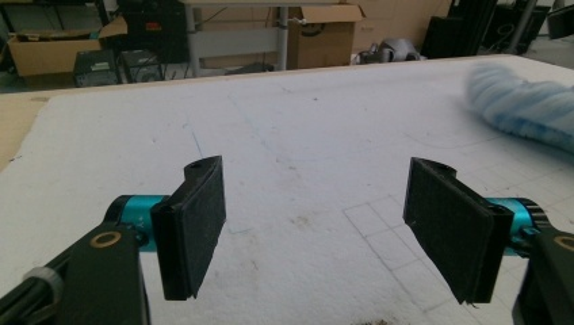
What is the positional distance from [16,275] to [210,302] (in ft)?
0.305

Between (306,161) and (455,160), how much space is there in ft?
0.417

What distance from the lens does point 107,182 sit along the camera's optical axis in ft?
0.666

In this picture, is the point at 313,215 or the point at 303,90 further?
the point at 303,90

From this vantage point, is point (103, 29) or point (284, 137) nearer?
point (284, 137)

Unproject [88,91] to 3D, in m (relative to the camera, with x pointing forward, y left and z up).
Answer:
(0.337, 0.230, 0.082)

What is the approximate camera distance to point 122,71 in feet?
4.718

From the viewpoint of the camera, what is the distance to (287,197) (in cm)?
19.8

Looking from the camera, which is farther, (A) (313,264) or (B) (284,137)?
(B) (284,137)

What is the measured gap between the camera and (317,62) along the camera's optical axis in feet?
8.095

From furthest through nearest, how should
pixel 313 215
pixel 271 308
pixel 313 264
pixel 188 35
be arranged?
pixel 188 35 → pixel 313 215 → pixel 313 264 → pixel 271 308

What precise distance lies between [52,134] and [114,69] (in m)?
1.262

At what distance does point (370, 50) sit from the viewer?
8.536 ft

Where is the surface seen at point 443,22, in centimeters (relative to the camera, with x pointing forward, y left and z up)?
(255.0, -136.5, 122.6)

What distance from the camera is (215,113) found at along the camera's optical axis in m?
0.303

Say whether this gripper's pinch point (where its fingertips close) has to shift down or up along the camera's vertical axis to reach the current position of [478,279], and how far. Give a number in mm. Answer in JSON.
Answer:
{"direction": "down", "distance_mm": 21}

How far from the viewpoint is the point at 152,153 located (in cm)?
23.5

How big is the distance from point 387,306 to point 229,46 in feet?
6.371

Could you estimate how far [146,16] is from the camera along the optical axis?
2.203 m

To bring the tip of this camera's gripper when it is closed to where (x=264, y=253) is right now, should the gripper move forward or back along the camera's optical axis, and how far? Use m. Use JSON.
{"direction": "forward", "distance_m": 0.046}

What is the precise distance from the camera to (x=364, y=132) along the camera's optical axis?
0.281m

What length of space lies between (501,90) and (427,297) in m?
0.253

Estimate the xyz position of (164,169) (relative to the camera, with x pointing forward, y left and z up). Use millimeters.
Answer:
(217, 91, -6)

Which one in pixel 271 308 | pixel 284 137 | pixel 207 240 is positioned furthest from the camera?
pixel 284 137

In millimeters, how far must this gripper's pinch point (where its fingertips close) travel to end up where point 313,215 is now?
76

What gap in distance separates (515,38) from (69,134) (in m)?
3.831

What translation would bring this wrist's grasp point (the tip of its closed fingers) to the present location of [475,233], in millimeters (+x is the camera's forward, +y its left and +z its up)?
(-43, -36, -10)
